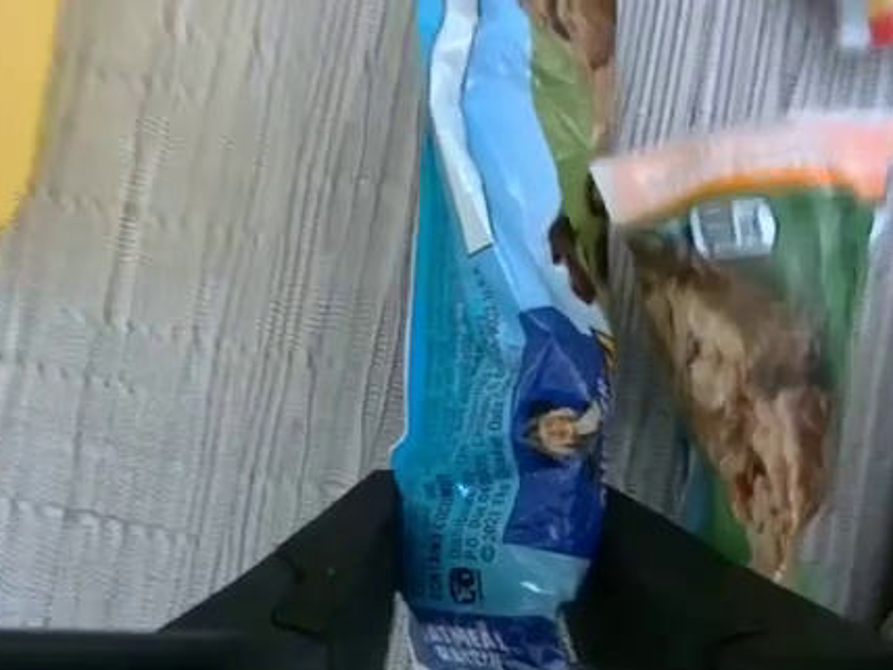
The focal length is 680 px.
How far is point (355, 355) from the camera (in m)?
0.125
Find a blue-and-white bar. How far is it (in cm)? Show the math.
Pixel: (501, 451)
Edges: (410, 339), (610, 347)
Size in pixels = sqrt((610 - 410)**2 + (347 - 339)**2) = 200 px
True size ~ 2.6 cm
Depth = focal length * true size / size in pixels = 680 * 2.6 / 200 = 8.8 cm
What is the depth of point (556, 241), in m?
0.085
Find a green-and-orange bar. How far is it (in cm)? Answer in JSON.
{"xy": [754, 314], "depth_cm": 10.0}
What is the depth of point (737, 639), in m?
0.057
